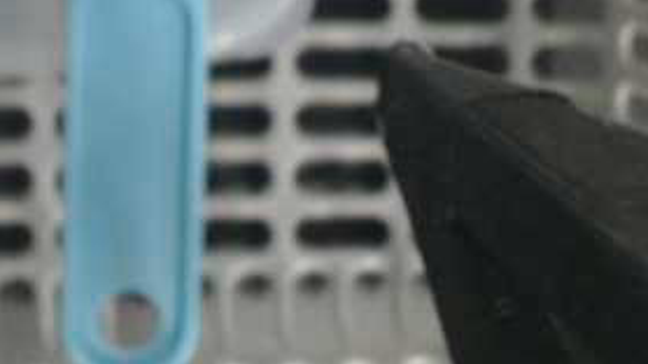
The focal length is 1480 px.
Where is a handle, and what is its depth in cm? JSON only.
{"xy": [131, 176], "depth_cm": 27.7}
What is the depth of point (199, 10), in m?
0.28
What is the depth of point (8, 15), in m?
0.28
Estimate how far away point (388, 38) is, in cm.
36.4
